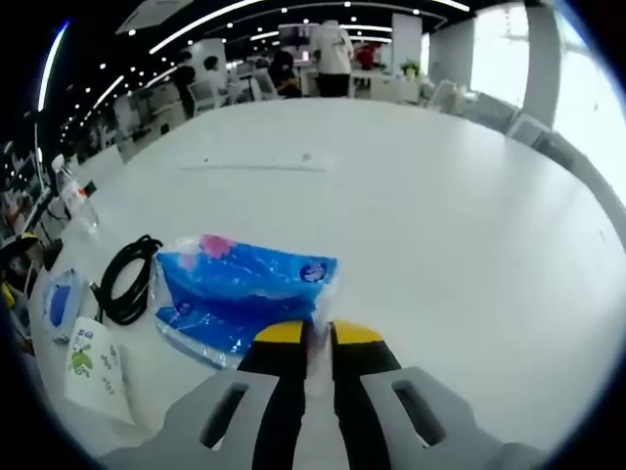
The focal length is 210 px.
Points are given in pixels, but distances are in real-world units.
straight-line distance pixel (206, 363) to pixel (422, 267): 18.3 cm
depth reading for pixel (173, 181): 29.8 cm
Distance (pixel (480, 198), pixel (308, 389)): 30.1 cm
